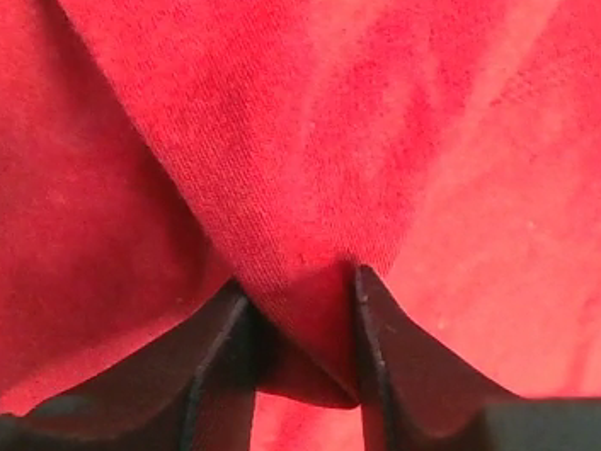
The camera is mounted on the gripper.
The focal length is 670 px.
- Determine whether the red cloth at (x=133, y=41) is within 4 centimetres of the end-effector fingertips. (Y/N)
- N
